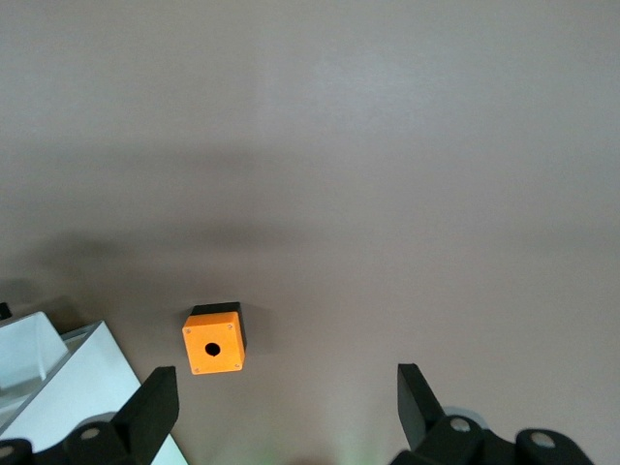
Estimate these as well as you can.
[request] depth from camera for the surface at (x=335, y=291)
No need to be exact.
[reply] ~0.57 meters.
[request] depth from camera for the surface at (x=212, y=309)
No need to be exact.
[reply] ~0.56 meters.
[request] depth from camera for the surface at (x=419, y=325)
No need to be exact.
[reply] ~0.59 meters.
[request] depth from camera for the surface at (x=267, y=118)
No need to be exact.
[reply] ~0.49 meters.
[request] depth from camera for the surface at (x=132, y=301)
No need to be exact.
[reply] ~0.56 meters.
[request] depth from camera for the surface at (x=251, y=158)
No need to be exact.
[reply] ~0.51 meters.
